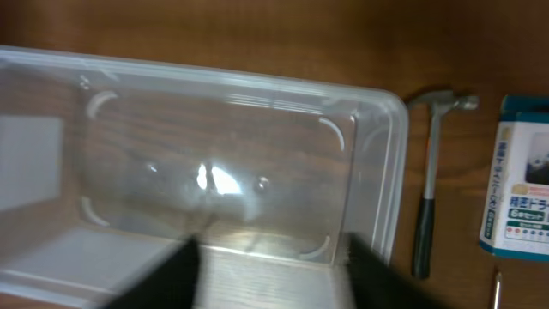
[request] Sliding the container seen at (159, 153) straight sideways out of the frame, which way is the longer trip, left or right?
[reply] Right
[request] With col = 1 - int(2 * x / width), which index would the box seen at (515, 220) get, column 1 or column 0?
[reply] Column 0
